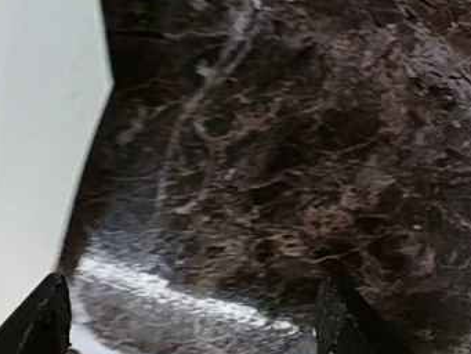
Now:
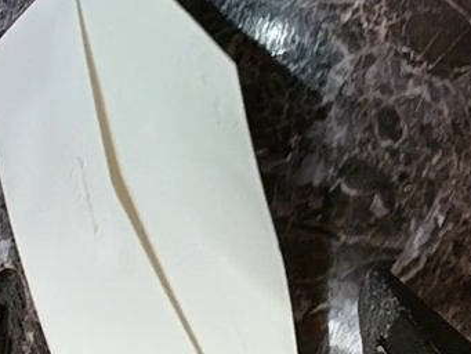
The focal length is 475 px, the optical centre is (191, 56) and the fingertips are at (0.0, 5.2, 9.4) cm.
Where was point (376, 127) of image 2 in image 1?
out of view
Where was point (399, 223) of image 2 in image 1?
[219, 12]
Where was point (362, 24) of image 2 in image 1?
out of view
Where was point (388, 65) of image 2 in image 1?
out of view
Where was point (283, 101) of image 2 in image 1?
out of view
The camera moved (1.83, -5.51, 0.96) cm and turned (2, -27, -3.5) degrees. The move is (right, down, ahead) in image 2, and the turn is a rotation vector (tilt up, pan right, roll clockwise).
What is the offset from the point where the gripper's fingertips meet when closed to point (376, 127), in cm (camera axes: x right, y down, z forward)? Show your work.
Match in image 1: out of view, so can't triangulate
Depth by eye ≈ 13.3 cm
Right of the camera ≈ 5.5 cm
Down from the camera ≈ 2.1 cm
From the fingertips = (right, down, depth) - fingertips = (5.5, 2.1, 13.3) - (0.0, 5.2, 9.4) = (5.5, -3.1, 3.9) cm
If I closed now, would that point be between the fingertips? no
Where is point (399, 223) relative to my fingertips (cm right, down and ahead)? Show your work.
Match in image 1: (219, 12)
Lens distortion: too large to triangulate
Depth by eye ≈ 12.4 cm
Right of the camera ≈ 6.1 cm
Down from the camera ≈ 4.9 cm
From the fingertips = (right, down, depth) - fingertips = (6.1, 4.9, 12.4) - (0.0, 5.2, 9.4) = (6.1, -0.3, 3.0) cm
If I closed now, would that point be between the fingertips? no
